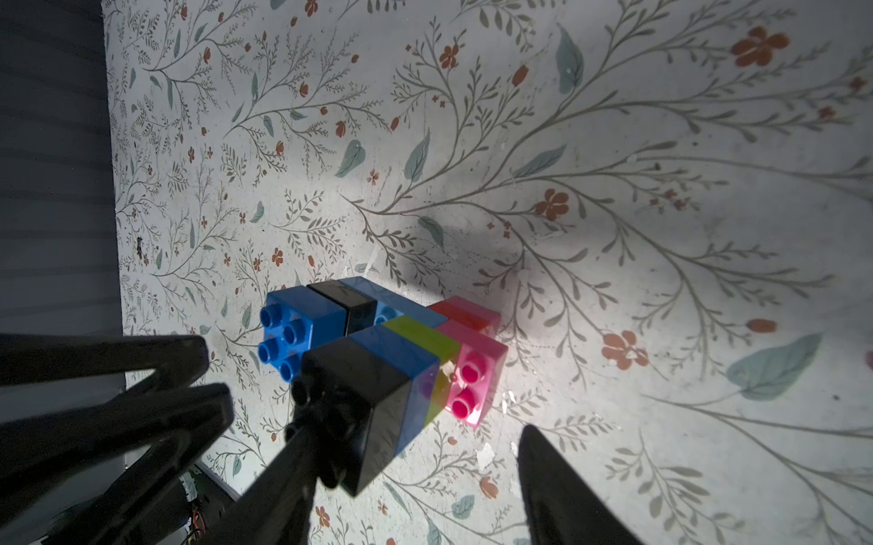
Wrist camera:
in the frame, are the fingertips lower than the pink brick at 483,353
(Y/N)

Y.

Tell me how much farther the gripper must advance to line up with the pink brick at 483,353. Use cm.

4 centimeters.

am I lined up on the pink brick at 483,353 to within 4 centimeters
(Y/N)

Y.

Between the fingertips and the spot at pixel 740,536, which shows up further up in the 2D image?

The fingertips.

